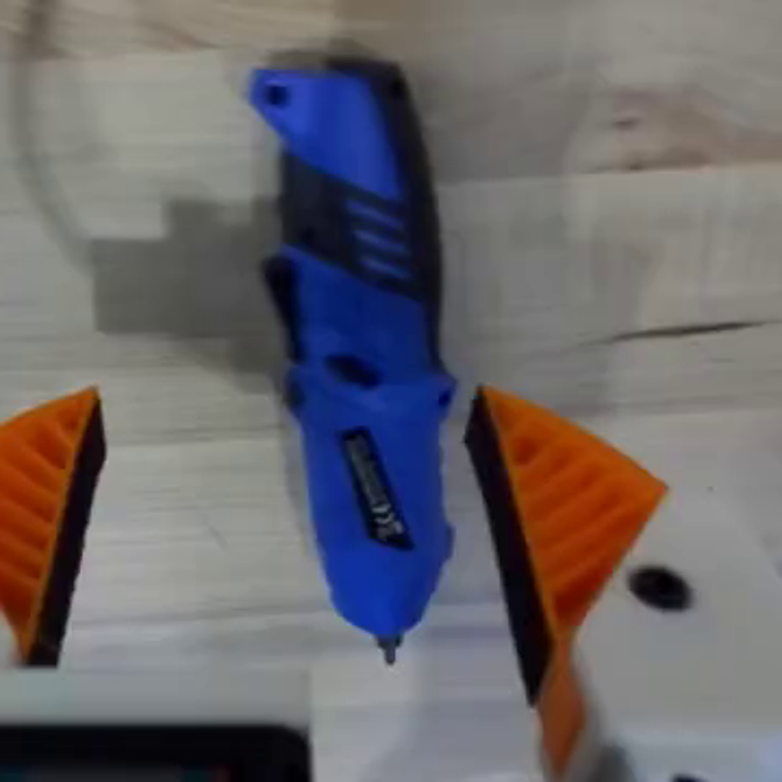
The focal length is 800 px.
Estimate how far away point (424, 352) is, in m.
0.245
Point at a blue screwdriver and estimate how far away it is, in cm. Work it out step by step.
Pixel: (355, 274)
Endpoints: (289, 369), (436, 355)
Size in pixels = √((436 - 289)² + (369 - 355)²) = 148 px
Actual size ≈ 4.6 cm
Distance = focal length × actual size / size in pixels = 800 × 4.6 / 148 = 24.9 cm
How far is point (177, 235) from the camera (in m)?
0.264
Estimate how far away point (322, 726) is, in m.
0.371
